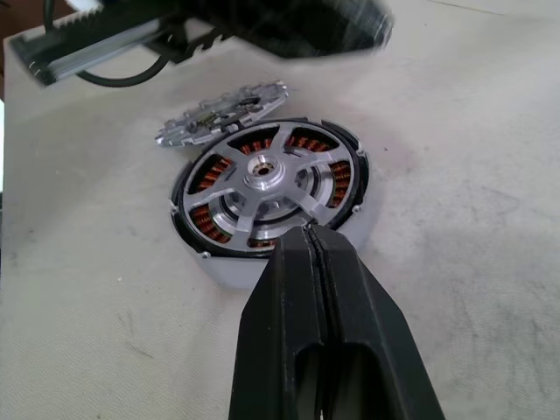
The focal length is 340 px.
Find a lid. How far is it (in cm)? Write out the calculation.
Pixel: (223, 111)
Edges: (157, 143), (285, 85)
Size in the image = √((285 - 157)² + (143 - 85)²) = 141 px
Physical size ≈ 8.1 cm
Distance from the camera = focal length · physical size / size in the image = 340 · 8.1 / 141 = 19.5 cm
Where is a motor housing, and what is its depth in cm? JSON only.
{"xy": [267, 199], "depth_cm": 14.1}
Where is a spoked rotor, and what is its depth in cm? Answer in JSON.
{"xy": [262, 171], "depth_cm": 15.9}
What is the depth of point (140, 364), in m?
0.14
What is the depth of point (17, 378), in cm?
14.7
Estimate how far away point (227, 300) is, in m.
0.15
